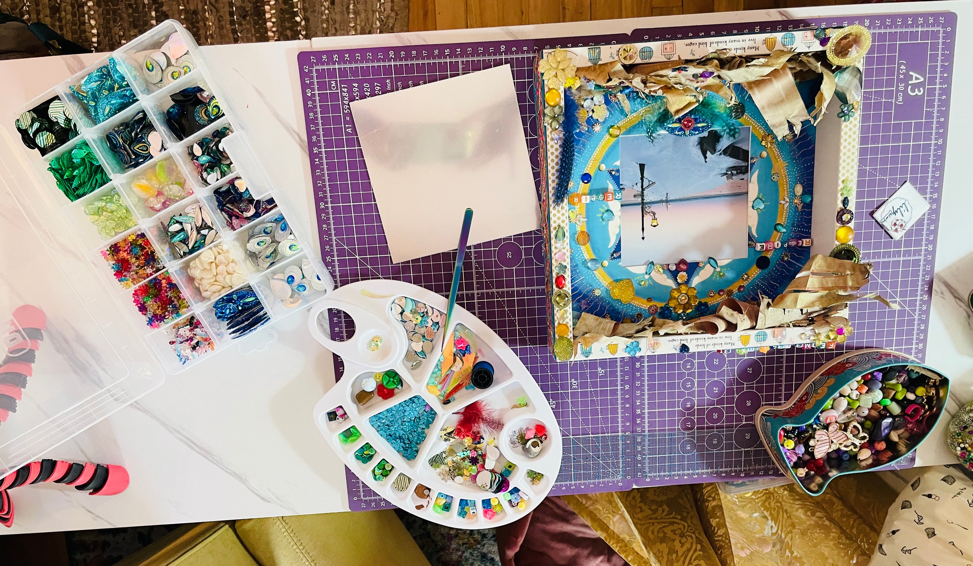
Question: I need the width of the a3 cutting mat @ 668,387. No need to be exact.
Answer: 18 inches

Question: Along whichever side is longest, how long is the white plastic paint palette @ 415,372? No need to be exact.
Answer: I make the white plastic paint palette @ 415,372 about 8 inches.

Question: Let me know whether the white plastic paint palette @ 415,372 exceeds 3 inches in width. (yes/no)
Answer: Yes.

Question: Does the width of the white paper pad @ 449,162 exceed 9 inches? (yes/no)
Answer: No.

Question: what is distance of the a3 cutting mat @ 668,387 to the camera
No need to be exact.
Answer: Roughly 20 inches.

